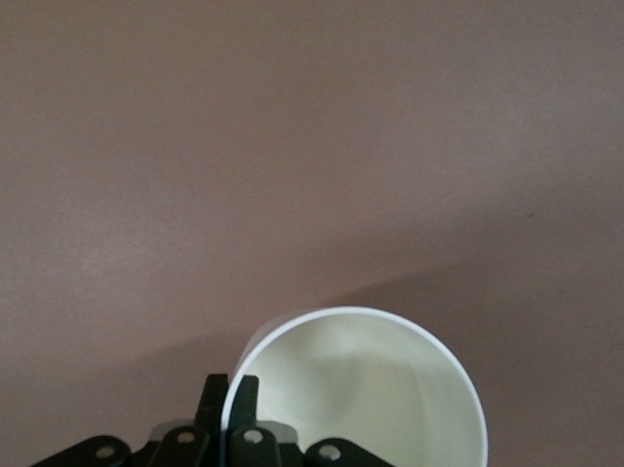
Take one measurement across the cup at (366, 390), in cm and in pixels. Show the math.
Real size ≈ 8.4 cm
Opposite edges: (244, 352), (485, 428)
Size in the image = √((485 - 244)² + (428 - 352)²) = 253 px
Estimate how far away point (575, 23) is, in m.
0.287
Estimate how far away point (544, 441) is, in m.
0.282
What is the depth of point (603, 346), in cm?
28.2
